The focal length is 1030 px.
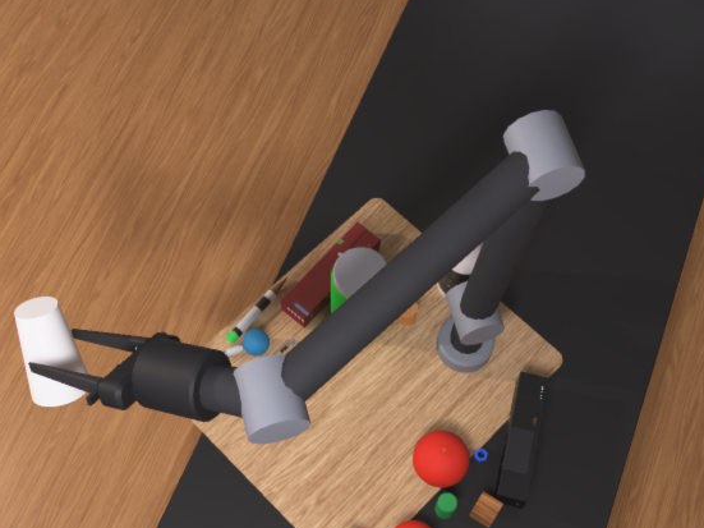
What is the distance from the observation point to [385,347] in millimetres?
1523

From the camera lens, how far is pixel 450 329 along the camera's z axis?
149.9cm

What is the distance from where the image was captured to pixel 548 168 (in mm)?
1017

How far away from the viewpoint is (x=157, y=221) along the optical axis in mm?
2412

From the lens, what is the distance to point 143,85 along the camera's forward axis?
2.580m

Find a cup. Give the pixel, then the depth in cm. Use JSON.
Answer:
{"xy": [47, 349], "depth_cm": 112.0}

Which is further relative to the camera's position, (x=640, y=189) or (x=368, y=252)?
(x=640, y=189)

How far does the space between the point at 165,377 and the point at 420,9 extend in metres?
0.997

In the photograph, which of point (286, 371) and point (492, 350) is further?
point (492, 350)

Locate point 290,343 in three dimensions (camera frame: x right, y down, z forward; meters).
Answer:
(-0.090, 0.117, 1.514)

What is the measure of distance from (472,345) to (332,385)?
21.1cm

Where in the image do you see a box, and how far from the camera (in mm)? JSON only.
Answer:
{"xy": [318, 278], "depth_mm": 1532}

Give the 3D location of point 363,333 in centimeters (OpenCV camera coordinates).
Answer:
(1.1, 6.7, 100.4)

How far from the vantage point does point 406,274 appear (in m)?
1.011

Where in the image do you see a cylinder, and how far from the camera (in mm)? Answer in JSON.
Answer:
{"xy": [446, 505], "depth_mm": 1377}

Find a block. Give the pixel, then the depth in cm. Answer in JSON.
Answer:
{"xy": [486, 509], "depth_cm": 138.9}

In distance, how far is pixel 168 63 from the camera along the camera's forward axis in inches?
102.77

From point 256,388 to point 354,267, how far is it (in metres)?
0.453

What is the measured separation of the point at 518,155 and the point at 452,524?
59.7cm

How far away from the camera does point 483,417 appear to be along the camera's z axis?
4.848 ft

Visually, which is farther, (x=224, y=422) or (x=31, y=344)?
(x=224, y=422)
